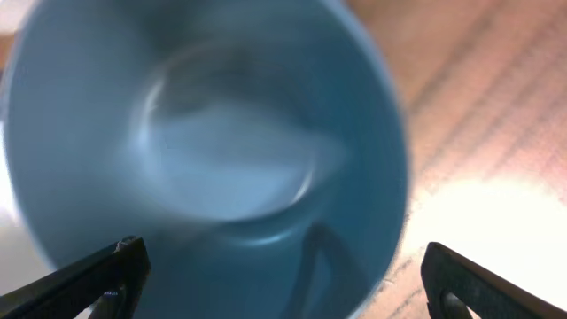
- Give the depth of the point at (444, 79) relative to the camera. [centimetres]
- 13.8 centimetres
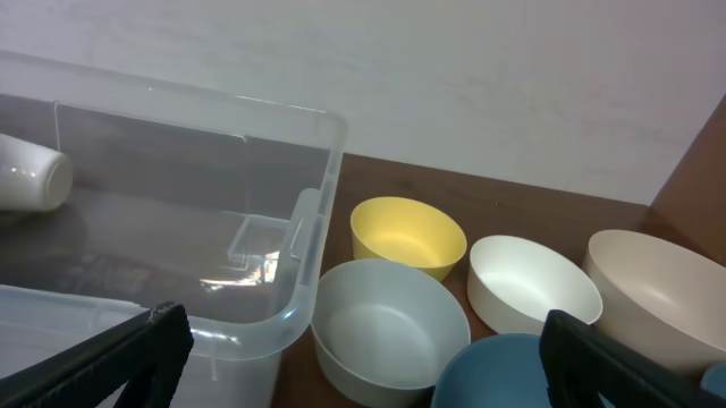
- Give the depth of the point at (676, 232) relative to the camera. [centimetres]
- 56.3 centimetres
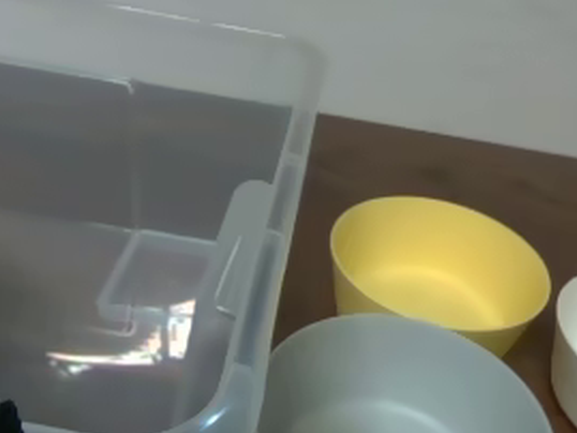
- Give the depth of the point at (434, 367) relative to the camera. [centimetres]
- 30.9 centimetres
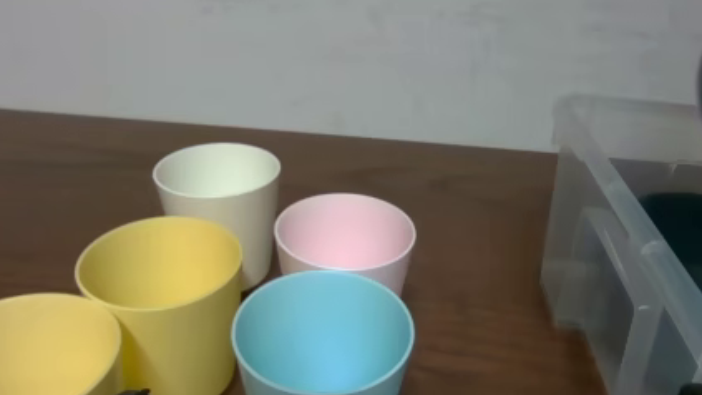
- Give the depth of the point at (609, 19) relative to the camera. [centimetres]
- 51.6 centimetres
